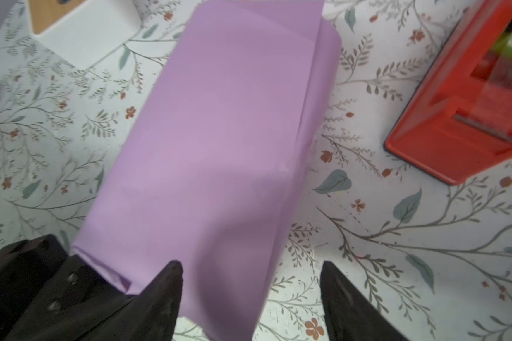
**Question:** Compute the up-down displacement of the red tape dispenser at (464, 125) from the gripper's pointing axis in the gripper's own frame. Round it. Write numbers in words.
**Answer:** up: five centimetres

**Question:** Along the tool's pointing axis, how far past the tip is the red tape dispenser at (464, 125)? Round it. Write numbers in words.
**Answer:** five centimetres

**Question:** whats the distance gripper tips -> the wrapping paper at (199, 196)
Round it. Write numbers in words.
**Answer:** five centimetres

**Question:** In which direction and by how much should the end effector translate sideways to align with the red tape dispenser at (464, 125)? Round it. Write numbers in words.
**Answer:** right: thirteen centimetres

